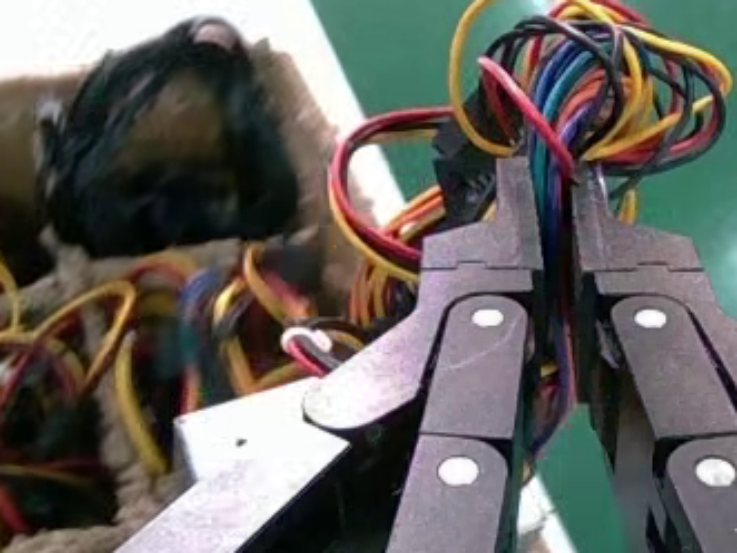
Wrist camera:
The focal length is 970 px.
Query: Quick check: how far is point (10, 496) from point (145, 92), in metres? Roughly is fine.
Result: 0.15 metres
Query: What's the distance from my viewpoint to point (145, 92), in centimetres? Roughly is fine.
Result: 37 centimetres
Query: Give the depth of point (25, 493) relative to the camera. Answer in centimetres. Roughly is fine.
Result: 34 centimetres
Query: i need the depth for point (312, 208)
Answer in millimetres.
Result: 387 millimetres
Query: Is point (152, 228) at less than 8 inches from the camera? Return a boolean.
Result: False
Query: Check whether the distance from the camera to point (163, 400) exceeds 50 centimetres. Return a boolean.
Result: False
